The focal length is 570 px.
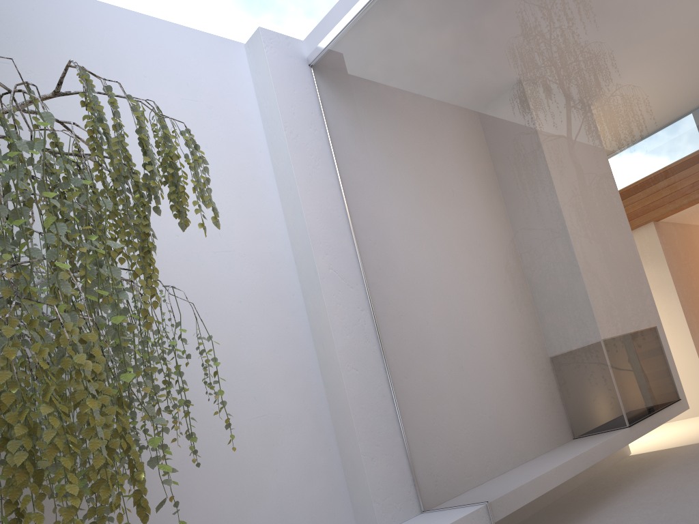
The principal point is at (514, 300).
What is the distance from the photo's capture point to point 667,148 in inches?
86.4

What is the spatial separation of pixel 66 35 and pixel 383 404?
7.78 feet

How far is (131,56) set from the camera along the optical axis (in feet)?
9.59

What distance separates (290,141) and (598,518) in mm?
2617

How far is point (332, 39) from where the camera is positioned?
134 inches

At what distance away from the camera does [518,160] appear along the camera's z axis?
8.62 ft

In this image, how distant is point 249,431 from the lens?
279 cm

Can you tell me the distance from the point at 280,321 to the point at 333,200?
2.56ft

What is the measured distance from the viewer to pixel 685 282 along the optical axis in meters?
2.18

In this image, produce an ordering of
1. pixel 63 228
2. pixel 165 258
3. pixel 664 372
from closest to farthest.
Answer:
1. pixel 63 228
2. pixel 664 372
3. pixel 165 258

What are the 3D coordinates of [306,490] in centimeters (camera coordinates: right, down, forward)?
(-102, 96, 291)

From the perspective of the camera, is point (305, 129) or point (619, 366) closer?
point (619, 366)

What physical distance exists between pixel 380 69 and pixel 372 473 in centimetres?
219

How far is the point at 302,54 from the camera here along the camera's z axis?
3547 mm

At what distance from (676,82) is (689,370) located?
1.09m

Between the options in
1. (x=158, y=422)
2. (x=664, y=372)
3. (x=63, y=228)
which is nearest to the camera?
(x=63, y=228)

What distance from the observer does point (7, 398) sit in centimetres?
90

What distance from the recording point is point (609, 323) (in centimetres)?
239

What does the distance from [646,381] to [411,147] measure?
5.74 ft

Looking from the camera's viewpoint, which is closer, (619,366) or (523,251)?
(619,366)

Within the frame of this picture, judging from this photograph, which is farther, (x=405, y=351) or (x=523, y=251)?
(x=405, y=351)

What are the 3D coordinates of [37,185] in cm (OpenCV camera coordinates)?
(-87, -21, 105)

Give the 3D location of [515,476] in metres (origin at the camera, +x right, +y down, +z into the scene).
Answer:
(0.03, 0.84, 2.74)
